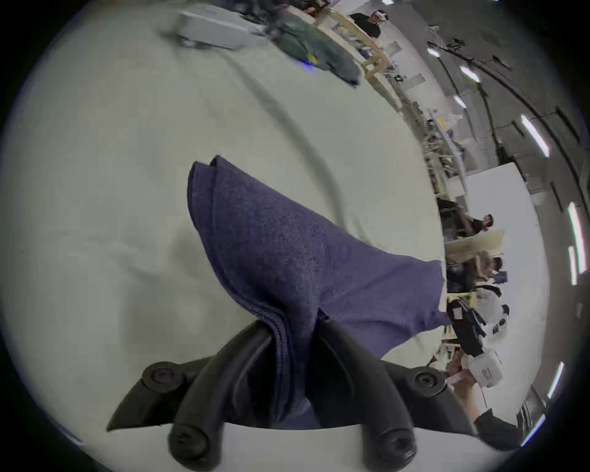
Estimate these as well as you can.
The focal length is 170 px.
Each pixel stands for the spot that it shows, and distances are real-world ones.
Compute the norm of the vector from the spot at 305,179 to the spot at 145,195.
~6.8 inches.
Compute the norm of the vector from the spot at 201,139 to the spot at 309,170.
~5.2 inches.
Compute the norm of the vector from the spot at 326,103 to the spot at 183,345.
~16.6 inches.
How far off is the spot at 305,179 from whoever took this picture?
~8.1 inches.
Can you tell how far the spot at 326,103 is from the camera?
~10.9 inches.
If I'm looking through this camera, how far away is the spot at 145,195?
~4.4 inches.
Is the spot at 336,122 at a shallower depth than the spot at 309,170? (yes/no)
No.
